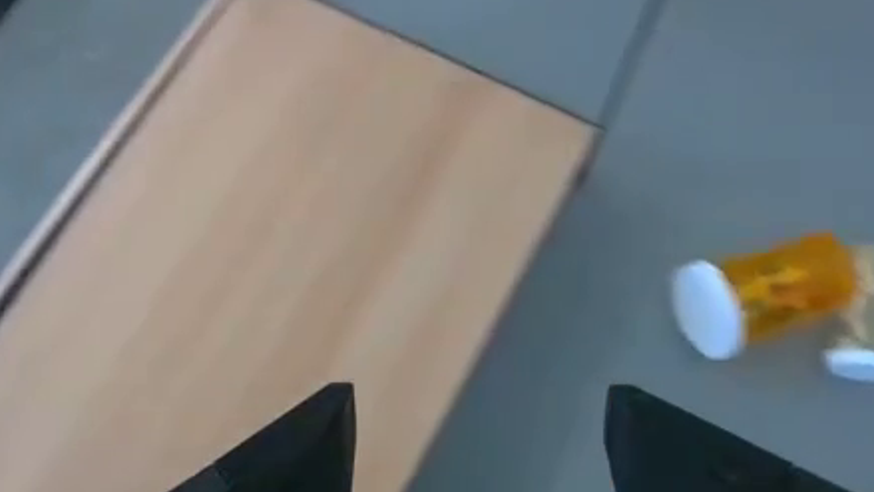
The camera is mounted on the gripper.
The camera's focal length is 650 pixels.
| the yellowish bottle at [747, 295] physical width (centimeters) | 3.8 |
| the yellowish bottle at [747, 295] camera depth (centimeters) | 28.2 |
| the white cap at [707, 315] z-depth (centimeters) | 28.9 |
